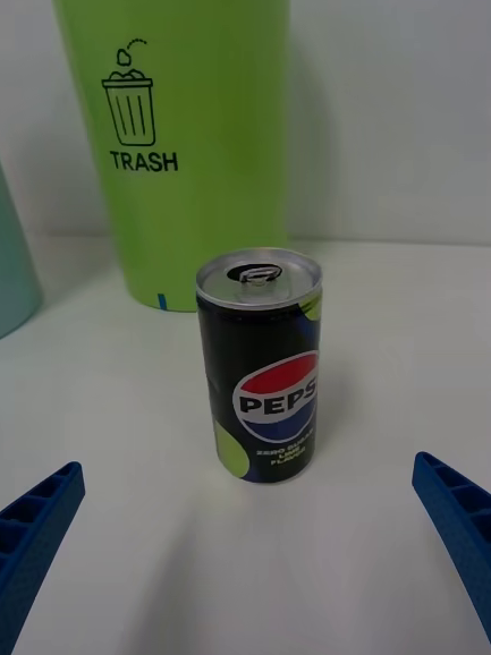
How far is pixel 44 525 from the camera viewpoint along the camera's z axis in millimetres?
108

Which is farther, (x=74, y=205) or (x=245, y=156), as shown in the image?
(x=74, y=205)

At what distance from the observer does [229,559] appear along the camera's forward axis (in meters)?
0.18

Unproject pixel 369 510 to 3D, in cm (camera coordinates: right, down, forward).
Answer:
(5.7, 8.4, 20.1)

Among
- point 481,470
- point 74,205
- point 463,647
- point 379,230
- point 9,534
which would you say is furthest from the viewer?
point 74,205

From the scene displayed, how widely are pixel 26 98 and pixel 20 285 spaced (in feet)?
0.73

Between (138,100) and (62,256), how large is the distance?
0.25m

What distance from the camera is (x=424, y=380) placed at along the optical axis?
0.28 meters

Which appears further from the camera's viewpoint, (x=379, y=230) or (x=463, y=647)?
(x=379, y=230)

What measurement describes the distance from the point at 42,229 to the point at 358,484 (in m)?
0.48

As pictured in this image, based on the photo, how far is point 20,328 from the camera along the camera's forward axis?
14.01 inches

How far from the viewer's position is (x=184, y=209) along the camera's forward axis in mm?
315

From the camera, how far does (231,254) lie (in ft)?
0.67

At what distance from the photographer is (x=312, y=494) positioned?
21.1 cm

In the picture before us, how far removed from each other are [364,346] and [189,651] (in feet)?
0.70

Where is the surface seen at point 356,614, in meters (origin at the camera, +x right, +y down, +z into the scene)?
(0.042, 0.109, 0.164)

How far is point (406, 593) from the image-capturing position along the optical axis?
169 millimetres

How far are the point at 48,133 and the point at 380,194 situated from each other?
0.34 meters

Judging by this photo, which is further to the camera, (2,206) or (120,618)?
(2,206)

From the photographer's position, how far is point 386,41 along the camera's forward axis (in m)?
0.37

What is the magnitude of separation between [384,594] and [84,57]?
331 millimetres

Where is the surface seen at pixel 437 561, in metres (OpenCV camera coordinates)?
(0.080, 0.097, 0.180)

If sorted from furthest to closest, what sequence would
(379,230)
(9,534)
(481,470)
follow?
(379,230) → (481,470) → (9,534)
